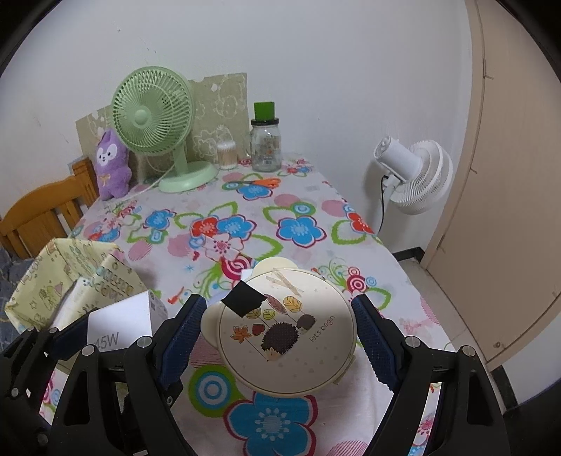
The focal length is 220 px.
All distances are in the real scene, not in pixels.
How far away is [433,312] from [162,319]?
1331 millimetres

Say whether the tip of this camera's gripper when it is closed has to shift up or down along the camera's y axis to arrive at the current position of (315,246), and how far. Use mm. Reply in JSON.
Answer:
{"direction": "up", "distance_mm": 27}

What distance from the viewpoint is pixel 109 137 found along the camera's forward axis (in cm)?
44.6

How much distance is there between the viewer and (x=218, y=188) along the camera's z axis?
0.492 meters

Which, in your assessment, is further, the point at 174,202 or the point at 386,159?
the point at 386,159

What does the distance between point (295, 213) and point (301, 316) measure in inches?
11.97

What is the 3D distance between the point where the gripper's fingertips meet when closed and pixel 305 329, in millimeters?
31

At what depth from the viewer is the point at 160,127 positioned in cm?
35.0

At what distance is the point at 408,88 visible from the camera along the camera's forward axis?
56.3 cm

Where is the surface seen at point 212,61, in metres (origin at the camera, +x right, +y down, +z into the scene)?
(-0.187, -0.506, 0.435)

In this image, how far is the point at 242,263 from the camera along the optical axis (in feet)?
0.989

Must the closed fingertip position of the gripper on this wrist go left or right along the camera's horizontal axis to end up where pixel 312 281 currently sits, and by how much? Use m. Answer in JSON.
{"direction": "right", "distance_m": 0.018}

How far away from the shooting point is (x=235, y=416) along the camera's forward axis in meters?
0.148

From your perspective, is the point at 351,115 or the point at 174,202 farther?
the point at 351,115

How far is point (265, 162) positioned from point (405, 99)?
0.630 m

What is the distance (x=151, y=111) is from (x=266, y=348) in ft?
1.504

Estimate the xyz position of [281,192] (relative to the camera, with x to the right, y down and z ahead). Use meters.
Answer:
(0.007, -0.103, 0.460)

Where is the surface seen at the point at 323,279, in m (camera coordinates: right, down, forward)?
(0.026, 0.022, 0.121)

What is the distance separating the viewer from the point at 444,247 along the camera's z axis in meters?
1.001

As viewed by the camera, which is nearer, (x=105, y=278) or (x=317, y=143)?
(x=105, y=278)

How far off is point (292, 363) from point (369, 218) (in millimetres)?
955

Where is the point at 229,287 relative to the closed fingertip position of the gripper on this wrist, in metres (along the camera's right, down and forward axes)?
(-0.064, 0.024, 0.140)

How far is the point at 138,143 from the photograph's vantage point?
0.374 m

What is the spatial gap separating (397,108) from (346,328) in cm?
86.3

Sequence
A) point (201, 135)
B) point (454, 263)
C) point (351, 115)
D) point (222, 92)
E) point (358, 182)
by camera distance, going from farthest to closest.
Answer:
point (454, 263) → point (358, 182) → point (351, 115) → point (201, 135) → point (222, 92)

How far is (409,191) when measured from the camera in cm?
60.2

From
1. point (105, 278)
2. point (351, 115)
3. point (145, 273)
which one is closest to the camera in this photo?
point (105, 278)
